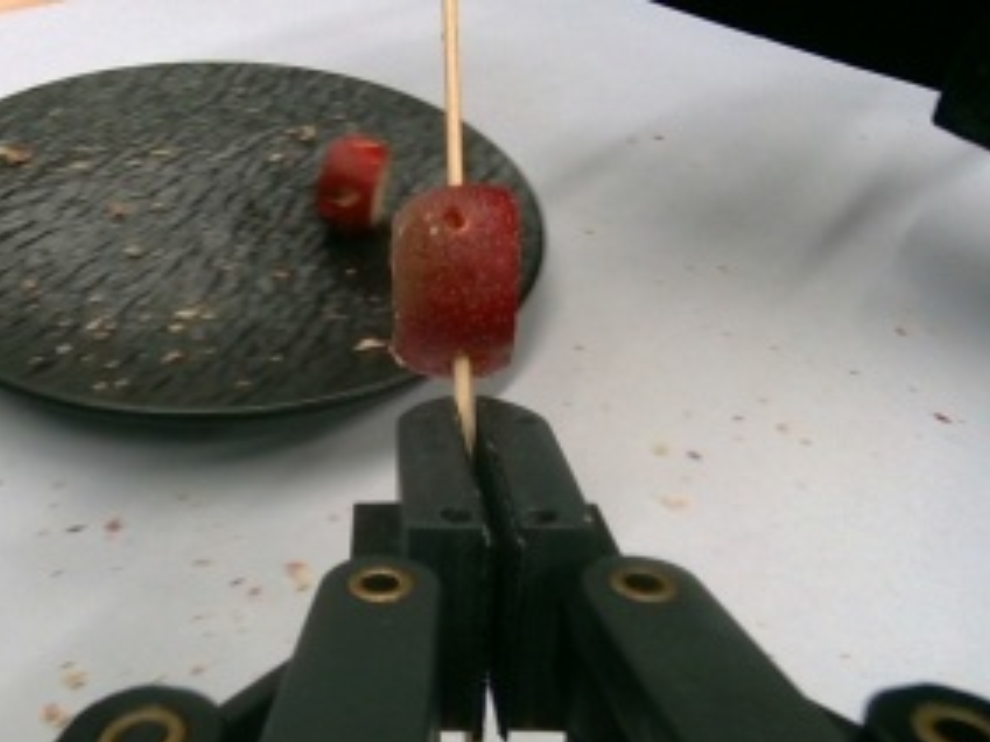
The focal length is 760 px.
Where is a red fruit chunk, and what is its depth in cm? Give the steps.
Position in the image: (456, 232)
Edges: (456, 187), (456, 355)
Size in pixels = 355 - 187 = 168 px
Physical size ≈ 2.2 cm
Depth = focal length * physical size / size in pixels = 760 * 2.2 / 168 = 10.0 cm
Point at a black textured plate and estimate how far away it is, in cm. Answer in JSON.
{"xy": [106, 260], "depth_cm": 23.5}
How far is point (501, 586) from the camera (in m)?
0.08
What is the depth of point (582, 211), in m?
0.30
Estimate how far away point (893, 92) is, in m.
0.42
